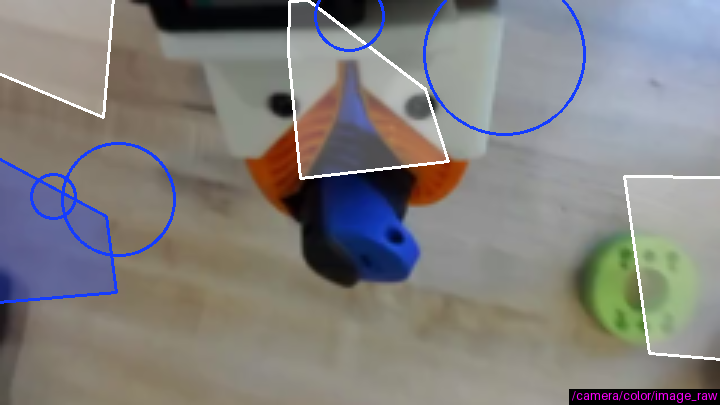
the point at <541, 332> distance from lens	15 inches
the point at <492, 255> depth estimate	15 inches
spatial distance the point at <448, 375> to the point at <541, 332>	4 inches
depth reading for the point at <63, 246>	15 inches
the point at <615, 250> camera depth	14 inches
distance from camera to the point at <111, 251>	15 inches
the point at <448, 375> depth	15 inches
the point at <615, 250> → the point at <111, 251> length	17 inches
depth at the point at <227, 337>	15 inches
